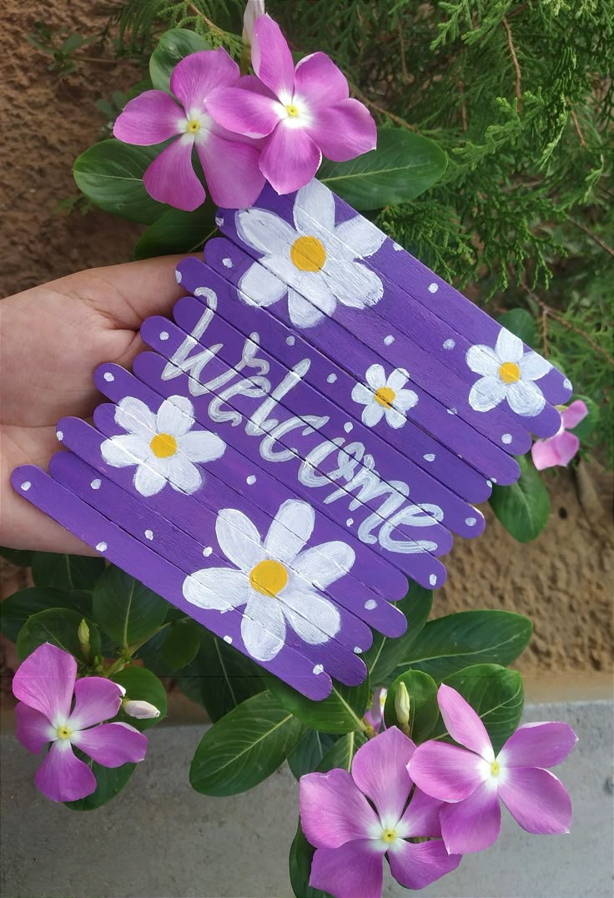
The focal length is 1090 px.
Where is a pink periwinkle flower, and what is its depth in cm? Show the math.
Pixel: (294, 110)
Endpoints: (252, 63), (344, 161)
Size in the image = √((344 - 252)² + (161 - 63)²) = 134 px
Actual size ≈ 3.8 cm
Distance from the camera = focal length · actual size / size in the image = 1090 · 3.8 / 134 = 30.9 cm
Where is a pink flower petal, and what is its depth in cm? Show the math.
Pixel: (385, 773)
Endpoints: (385, 731), (386, 826)
Size in the image = √((386 - 385)² + (826 - 731)²) = 95 px
Actual size ≈ 2.7 cm
Distance from the camera = focal length · actual size / size in the image = 1090 · 2.7 / 95 = 31.0 cm
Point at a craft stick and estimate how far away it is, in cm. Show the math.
Pixel: (158, 575)
Endpoints: (13, 472), (329, 693)
Size in the image = √((329 - 13)² + (693 - 472)²) = 386 px
Actual size ≈ 11.3 cm
Distance from the camera = focal length · actual size / size in the image = 1090 · 11.3 / 386 = 31.9 cm
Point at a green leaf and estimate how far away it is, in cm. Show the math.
Pixel: (469, 641)
Endpoints: (403, 658), (531, 627)
Size in the image = √((531 - 403)² + (658 - 627)²) = 132 px
Actual size ≈ 4.5 cm
Distance from the camera = focal length · actual size / size in the image = 1090 · 4.5 / 132 = 37.2 cm
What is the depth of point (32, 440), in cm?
34.3
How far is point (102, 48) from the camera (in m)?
0.439
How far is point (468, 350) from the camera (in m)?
0.326
